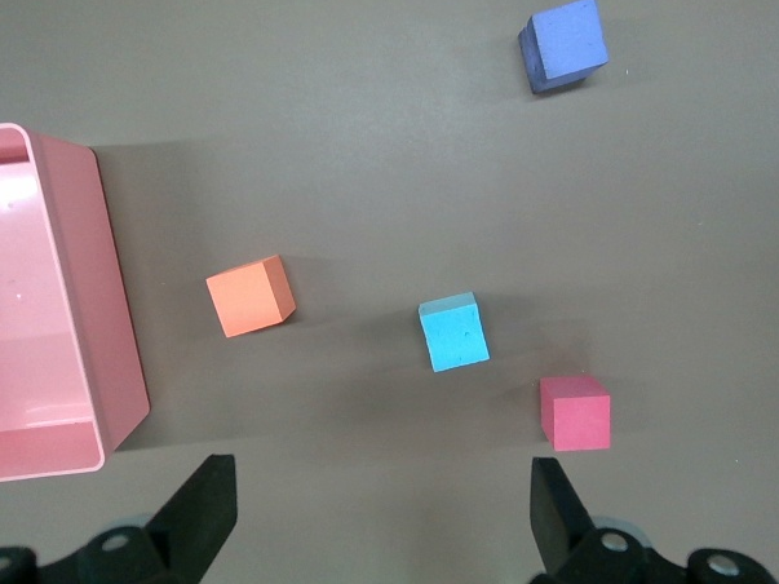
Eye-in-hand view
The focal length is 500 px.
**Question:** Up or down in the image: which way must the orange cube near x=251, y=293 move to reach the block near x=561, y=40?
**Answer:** up

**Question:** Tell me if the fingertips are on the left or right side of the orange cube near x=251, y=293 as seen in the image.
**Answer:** right

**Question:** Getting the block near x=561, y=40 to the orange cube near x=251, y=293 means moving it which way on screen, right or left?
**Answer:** left

